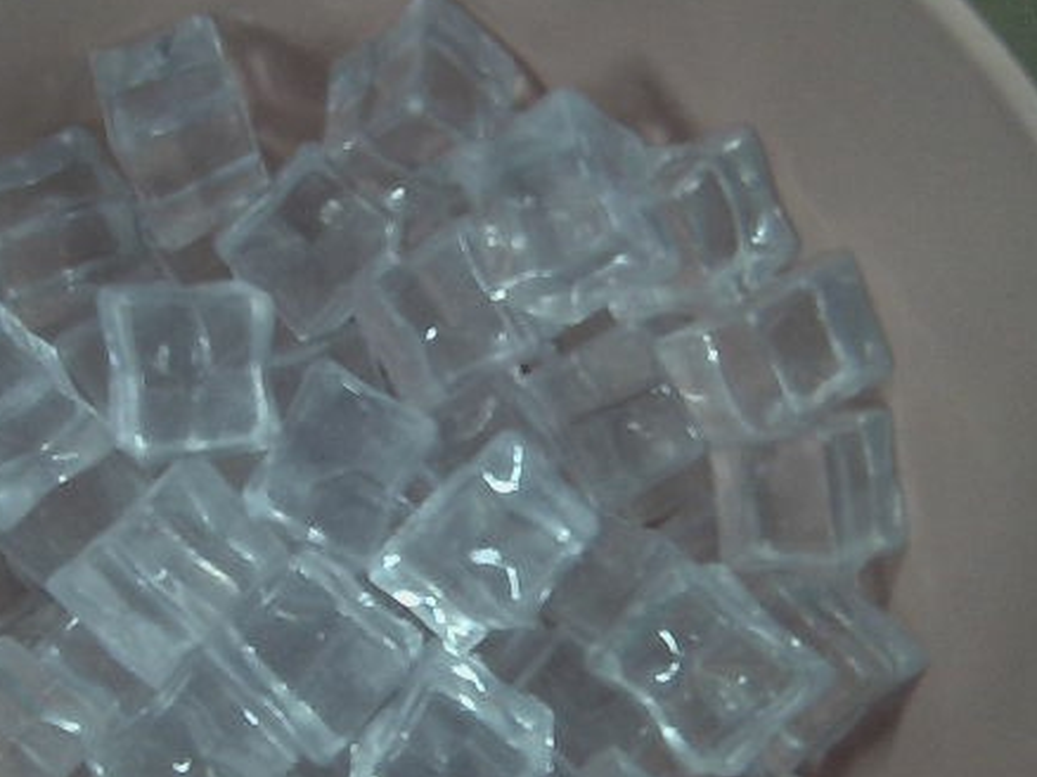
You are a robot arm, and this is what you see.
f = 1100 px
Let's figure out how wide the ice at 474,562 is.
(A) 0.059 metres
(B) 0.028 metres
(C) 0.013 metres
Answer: (B)
